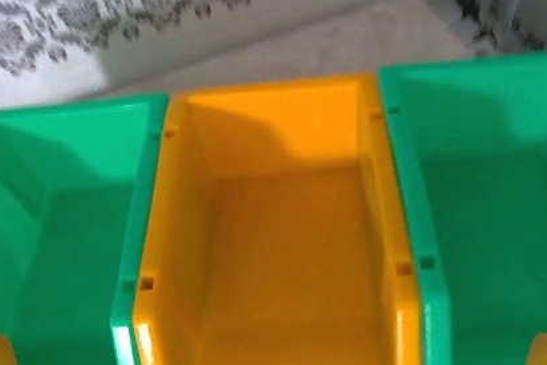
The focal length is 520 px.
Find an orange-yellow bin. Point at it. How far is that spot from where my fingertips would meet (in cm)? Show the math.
Where the fingertips would meet: pixel (273, 360), depth: about 9.3 cm
Orange-yellow bin: pixel (270, 238), depth: about 32.7 cm
Forward = object depth - fingertip depth = 32.7 - 9.3 = 23.4 cm
Right of the fingertips: about 0.0 cm
Down from the fingertips: about 1.1 cm
Distance = sqrt(forward^2 + right^2 + down^2) = sqrt(23.4^2 + 0.0^2 + 1.1^2) = 23.4 cm
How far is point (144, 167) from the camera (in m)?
0.276
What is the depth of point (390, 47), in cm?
42.2
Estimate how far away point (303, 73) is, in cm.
41.6
